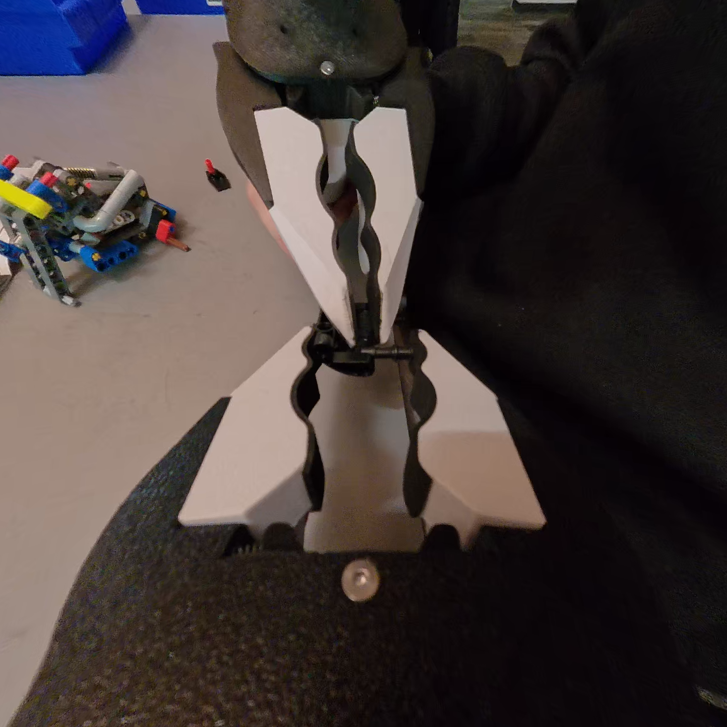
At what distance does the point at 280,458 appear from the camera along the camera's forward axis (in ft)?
0.245

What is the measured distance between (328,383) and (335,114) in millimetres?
133

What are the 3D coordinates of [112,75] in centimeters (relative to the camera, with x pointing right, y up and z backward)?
(-29.6, 33.8, -37.0)

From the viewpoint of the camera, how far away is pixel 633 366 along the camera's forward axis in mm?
133

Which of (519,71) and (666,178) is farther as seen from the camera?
(519,71)

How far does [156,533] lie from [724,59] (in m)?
0.244

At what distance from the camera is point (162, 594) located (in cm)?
5.1

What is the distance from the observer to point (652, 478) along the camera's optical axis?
0.450ft

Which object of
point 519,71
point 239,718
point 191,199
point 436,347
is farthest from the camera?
point 191,199

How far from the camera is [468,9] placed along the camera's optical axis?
2662mm

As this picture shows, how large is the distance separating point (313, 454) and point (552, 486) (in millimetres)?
55

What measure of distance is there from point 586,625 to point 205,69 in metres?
0.571

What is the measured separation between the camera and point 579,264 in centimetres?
17.4

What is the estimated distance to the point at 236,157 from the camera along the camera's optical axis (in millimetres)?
125

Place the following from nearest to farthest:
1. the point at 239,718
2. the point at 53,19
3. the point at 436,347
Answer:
the point at 239,718 < the point at 436,347 < the point at 53,19

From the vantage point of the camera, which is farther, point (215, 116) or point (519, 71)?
point (215, 116)

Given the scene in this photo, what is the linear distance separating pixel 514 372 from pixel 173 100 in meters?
0.450

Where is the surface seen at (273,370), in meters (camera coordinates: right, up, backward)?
(-0.031, -0.003, -0.106)

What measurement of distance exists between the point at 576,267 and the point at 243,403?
18.6 cm

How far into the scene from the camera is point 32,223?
6.90 inches

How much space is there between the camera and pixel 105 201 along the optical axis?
210mm

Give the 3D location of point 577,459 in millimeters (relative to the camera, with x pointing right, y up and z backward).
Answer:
(107, -49, -155)

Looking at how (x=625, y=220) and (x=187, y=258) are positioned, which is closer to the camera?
(x=625, y=220)
